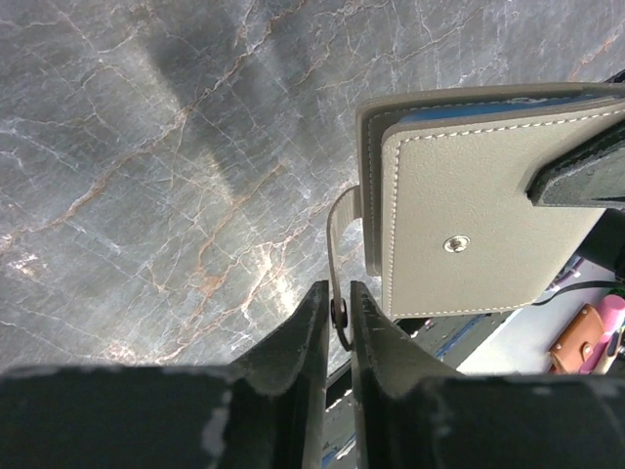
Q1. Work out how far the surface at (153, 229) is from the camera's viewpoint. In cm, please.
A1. It's roughly 18.2 centimeters from the lens.

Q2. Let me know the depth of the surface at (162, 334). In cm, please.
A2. Approximately 20.8 centimeters.

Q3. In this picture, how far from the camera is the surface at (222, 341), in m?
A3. The surface at (222, 341) sits about 0.232 meters away.

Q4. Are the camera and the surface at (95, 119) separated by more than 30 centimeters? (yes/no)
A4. no

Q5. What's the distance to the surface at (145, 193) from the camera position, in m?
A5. Roughly 0.173 meters from the viewpoint.

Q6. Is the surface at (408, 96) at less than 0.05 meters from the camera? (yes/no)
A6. no

